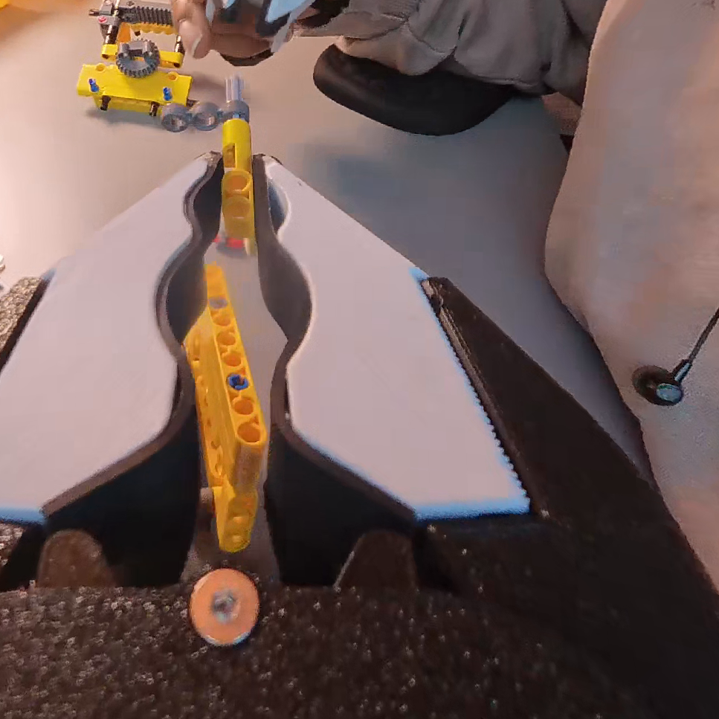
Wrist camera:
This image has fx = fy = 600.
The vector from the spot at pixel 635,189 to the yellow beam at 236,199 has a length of 19.9 centimeters.
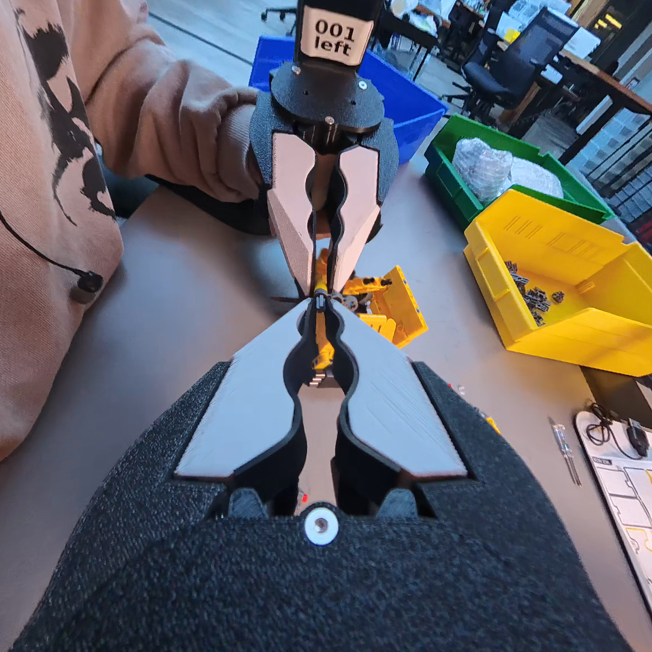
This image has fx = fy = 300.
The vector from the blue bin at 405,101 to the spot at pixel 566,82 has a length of 379.2 centimeters.
